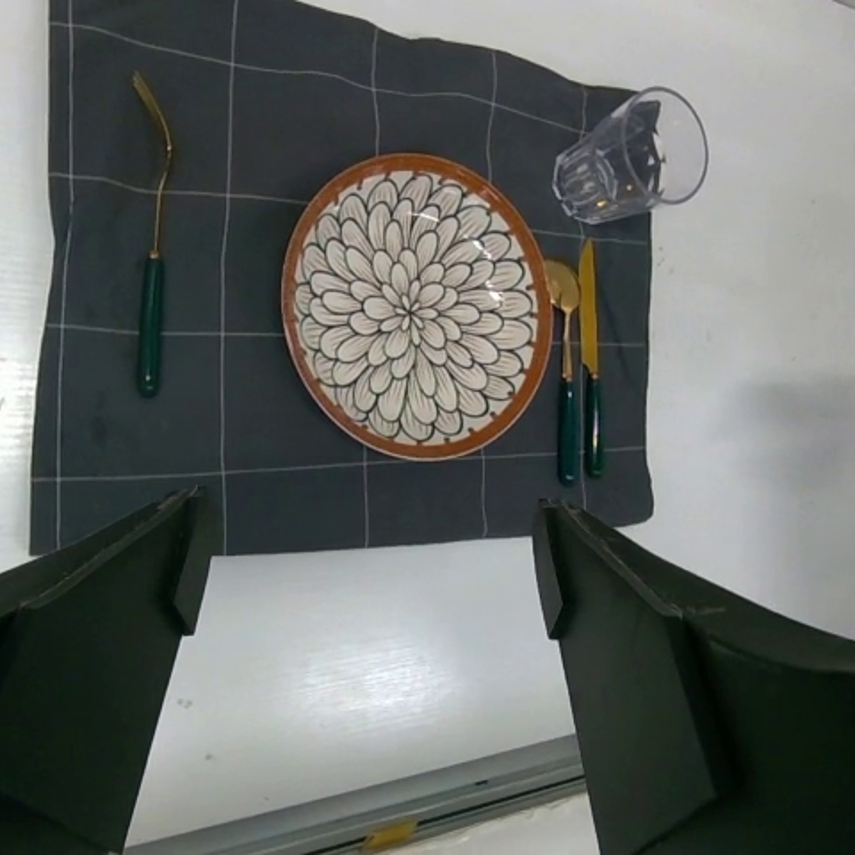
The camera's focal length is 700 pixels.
**Question:** Determine whether the gold fork at <154, 268> is within 0.14 m of the end-effector fingertips. Write 1 for yes and 0 for no.
**Answer:** 0

**Question:** Tell me the sideways distance I'd have to cover to line up with the floral plate at <415, 294>.
**Answer:** Right: 0.017 m

**Question:** If the hand keeps moving straight where it points, how far until the fingertips are level with the floral plate at <415, 294>?
**Answer:** 0.314 m

